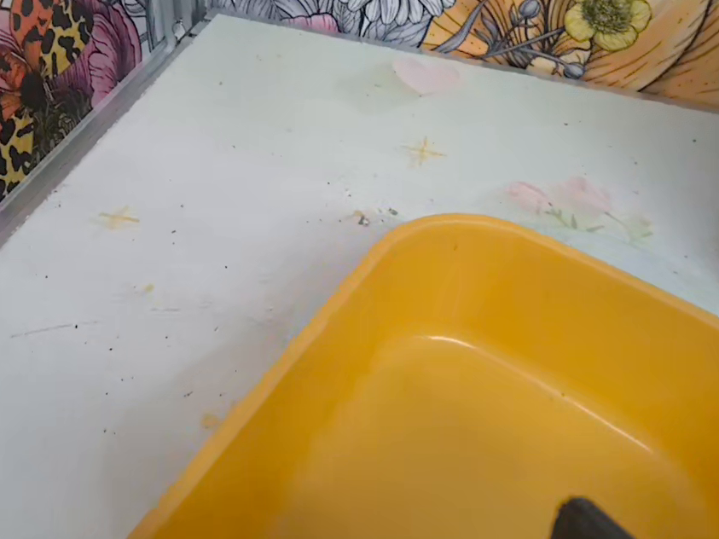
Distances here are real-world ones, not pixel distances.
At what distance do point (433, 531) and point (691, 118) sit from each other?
358 mm

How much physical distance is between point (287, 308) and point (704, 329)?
16.7 cm

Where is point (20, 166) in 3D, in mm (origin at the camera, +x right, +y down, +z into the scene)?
(-240, -68, 372)

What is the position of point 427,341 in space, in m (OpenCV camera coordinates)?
(0.029, 0.029, 0.273)

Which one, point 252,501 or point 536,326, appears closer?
point 252,501

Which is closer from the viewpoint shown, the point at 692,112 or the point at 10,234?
the point at 10,234

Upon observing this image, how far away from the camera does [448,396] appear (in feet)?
0.856

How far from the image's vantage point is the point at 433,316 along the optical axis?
10.62 inches

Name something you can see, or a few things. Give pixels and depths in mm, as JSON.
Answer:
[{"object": "yellow tray", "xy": [451, 229], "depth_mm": 242}]

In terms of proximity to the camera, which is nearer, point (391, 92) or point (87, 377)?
point (87, 377)

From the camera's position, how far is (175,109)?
14.88 inches

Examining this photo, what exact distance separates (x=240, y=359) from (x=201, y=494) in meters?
0.100

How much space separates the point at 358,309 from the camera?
223 millimetres

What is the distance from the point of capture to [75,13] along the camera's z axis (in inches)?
15.19

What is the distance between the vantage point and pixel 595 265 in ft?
0.772

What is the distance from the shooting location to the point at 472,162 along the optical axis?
14.97 inches

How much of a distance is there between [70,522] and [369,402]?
0.405 ft

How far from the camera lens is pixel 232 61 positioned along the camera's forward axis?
1.409 ft
